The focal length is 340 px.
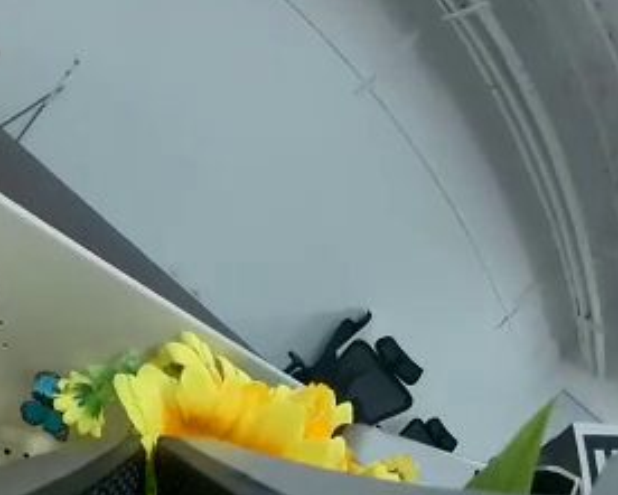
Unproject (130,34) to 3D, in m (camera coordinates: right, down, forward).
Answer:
(-0.943, -1.318, 1.645)

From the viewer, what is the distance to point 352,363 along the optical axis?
7.031 feet

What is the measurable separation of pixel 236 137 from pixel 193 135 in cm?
26.2

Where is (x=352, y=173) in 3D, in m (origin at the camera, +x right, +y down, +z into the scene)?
(0.295, -0.478, 2.327)

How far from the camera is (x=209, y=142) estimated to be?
1971 mm

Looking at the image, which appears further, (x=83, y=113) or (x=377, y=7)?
(x=377, y=7)

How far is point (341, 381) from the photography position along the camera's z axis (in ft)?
6.836

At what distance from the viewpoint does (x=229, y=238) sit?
216.3 centimetres

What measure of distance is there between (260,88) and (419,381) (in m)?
2.637

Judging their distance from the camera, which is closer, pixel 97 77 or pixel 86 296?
pixel 86 296

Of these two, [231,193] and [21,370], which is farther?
[231,193]

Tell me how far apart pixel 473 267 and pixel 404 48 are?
169.7 cm

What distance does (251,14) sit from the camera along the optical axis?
186.9cm

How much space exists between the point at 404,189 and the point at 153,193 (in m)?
1.692

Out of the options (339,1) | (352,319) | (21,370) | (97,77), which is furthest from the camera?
(352,319)

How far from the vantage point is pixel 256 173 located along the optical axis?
2.115 meters

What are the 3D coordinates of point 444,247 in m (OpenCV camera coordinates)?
(1.026, -0.003, 2.717)

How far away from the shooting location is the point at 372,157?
234.8 centimetres

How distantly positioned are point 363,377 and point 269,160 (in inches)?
56.49

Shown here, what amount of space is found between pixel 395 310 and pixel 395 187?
2.983 feet

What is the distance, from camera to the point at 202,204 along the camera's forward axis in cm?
205.0

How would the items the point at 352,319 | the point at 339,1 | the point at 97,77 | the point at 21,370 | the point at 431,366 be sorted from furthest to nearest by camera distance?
the point at 431,366 > the point at 352,319 > the point at 339,1 > the point at 97,77 > the point at 21,370

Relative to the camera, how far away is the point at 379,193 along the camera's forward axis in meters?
2.427
